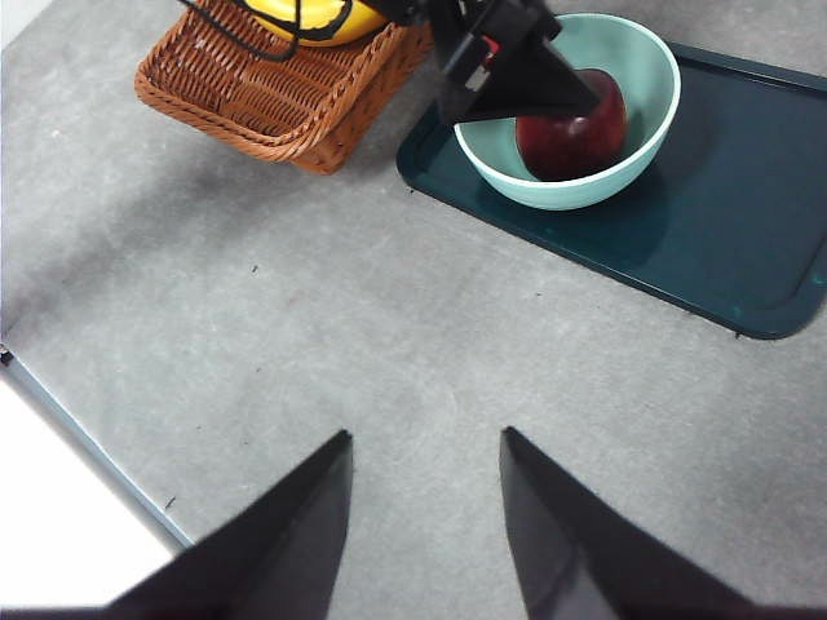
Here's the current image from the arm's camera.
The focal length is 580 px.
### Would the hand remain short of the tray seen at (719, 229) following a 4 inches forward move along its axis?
Yes

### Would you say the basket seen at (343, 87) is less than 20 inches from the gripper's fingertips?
Yes

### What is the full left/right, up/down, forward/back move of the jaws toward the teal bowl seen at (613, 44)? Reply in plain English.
Travel 4.2 inches to the right, 3.6 inches up and 10.3 inches forward.

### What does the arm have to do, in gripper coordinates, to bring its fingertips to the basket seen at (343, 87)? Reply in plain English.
In the end effector's own frame, reaching the basket seen at (343, 87) takes a move of 2.0 inches to the left, 2.7 inches up and 11.3 inches forward.

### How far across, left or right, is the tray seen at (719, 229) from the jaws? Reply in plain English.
Looks like 6.3 inches to the right.

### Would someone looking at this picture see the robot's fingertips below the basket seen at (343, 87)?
Yes.

